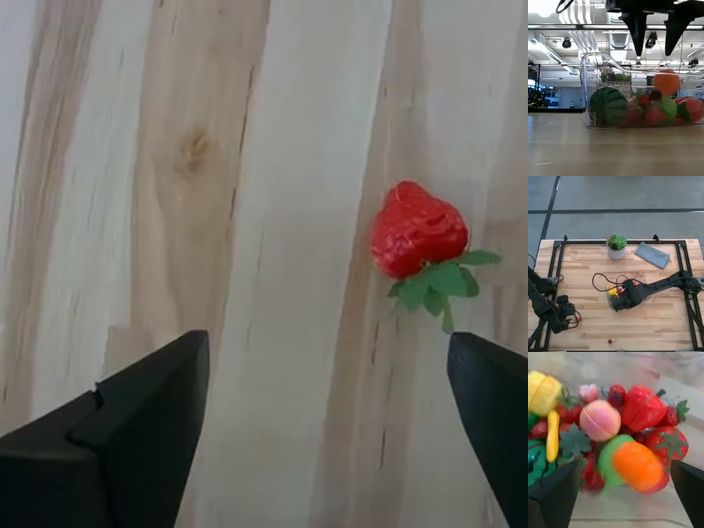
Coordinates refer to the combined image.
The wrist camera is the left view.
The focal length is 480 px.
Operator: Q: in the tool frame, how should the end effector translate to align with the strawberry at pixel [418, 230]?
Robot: 3.2 cm to the right / 1.4 cm up
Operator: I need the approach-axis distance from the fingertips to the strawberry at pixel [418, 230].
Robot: 5.2 cm
